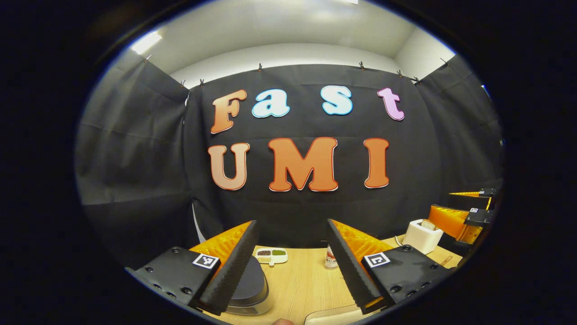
Give me the depth of point (311, 237).
71.9 cm
Say which is nearer to the lens: point (340, 161) or point (272, 97).
point (340, 161)
What's the range from the camera to point (207, 204)?
92.0 cm
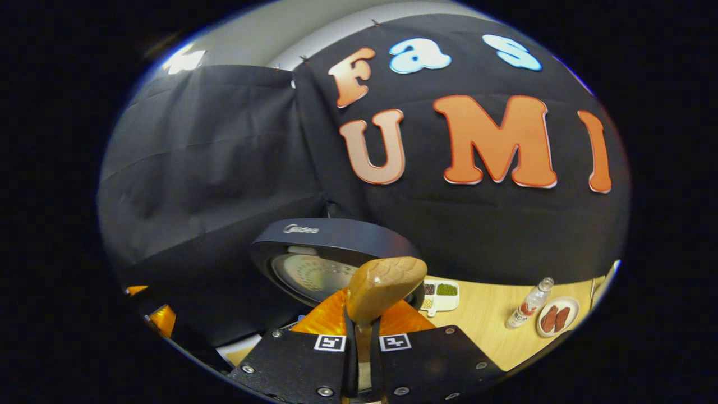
Give me the depth of point (271, 161).
79.0 cm
Say which is nearer to the lens: point (221, 163) or point (469, 240).
point (469, 240)
What's the range from the camera to point (307, 195)?
87.0 cm
